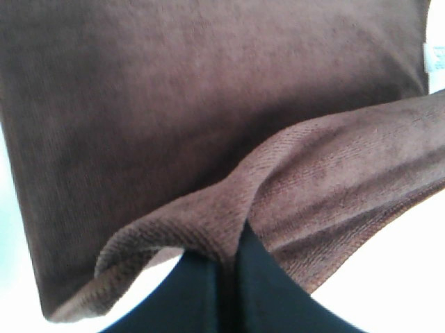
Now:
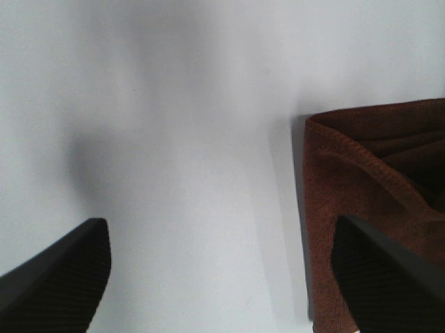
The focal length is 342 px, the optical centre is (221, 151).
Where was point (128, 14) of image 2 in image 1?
out of view
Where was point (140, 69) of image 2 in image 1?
out of view
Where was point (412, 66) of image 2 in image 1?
out of view
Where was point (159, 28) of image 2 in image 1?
out of view
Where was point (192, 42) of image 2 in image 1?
out of view
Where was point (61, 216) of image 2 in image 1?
out of view
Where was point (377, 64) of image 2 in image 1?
out of view
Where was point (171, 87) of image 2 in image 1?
out of view
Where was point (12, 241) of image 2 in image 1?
out of view
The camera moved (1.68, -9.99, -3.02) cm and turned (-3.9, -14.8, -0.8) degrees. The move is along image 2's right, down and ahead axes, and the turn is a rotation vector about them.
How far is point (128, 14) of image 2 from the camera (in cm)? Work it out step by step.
In image 1: out of view, so can't triangulate
Depth by eye ≈ 19.0 cm
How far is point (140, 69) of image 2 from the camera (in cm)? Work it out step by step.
In image 1: out of view, so can't triangulate
Depth by eye ≈ 19.6 cm
